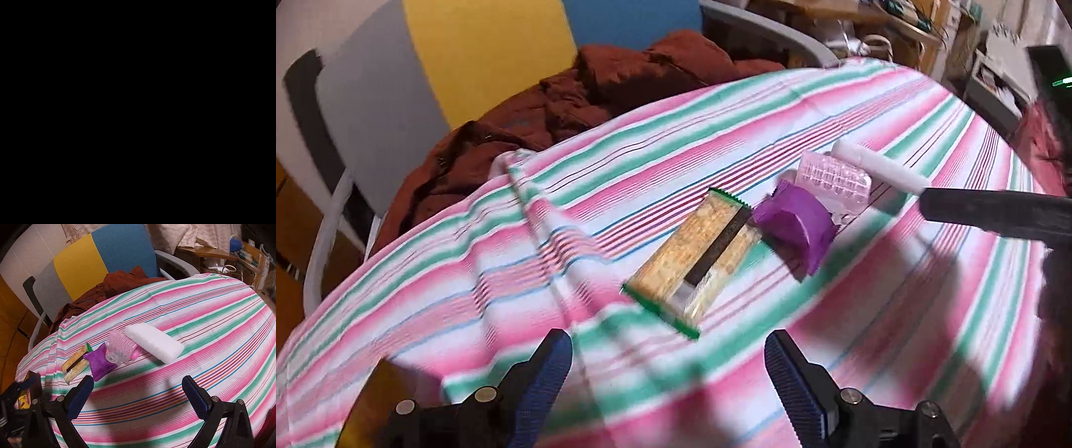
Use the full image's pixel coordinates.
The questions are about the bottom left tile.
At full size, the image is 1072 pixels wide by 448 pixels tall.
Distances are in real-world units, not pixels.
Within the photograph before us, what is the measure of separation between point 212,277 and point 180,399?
394mm

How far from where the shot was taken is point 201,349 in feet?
0.56

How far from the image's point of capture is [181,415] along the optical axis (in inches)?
5.03

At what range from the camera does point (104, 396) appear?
178 mm

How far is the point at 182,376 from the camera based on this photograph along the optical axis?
159 millimetres

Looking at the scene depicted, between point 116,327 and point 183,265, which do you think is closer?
point 116,327

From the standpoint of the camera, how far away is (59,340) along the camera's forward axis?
0.27 meters

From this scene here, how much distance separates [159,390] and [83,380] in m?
0.12

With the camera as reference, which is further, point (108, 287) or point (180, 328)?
point (108, 287)

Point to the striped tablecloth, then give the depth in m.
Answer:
(198, 320), 0.199 m

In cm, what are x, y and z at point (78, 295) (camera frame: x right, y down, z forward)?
(-47.8, -40.1, 70.3)

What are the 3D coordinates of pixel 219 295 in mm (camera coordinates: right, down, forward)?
(238, -143, 213)

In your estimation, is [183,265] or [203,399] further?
[183,265]

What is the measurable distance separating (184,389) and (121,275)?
365 mm

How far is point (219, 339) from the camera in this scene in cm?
16.5

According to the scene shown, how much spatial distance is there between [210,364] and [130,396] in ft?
0.50

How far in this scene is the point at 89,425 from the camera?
0.487 feet

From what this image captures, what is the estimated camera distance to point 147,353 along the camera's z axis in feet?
0.65
